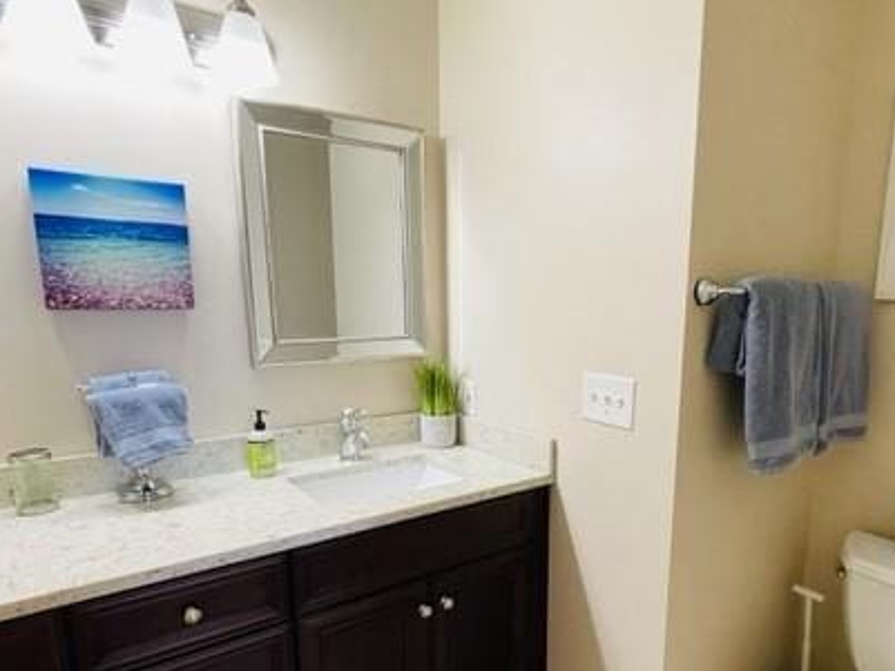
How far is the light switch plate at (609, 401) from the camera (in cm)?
151.2
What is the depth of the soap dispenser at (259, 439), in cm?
166.5
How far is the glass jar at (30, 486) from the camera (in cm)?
137.4
